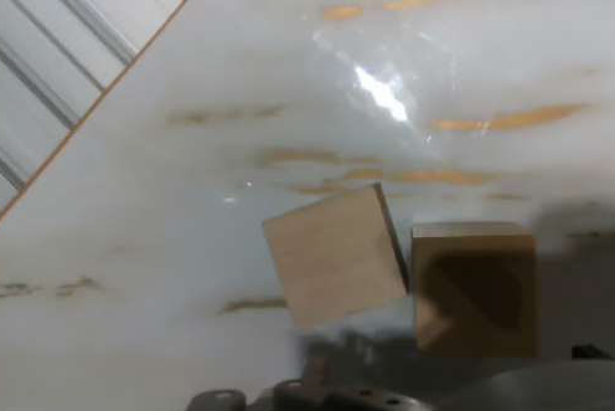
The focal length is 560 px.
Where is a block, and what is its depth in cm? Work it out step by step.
Position in the image: (334, 242)
Edge pixels: (279, 275), (396, 238)
Size in the image = sqrt((396 - 279)^2 + (275 - 238)^2) = 123 px
Real size ≈ 5.1 cm
Distance from the camera = focal length * real size / size in the image = 560 * 5.1 / 123 = 23.2 cm
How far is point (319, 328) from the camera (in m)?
0.287
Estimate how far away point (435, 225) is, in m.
0.265
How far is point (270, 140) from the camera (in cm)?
27.9
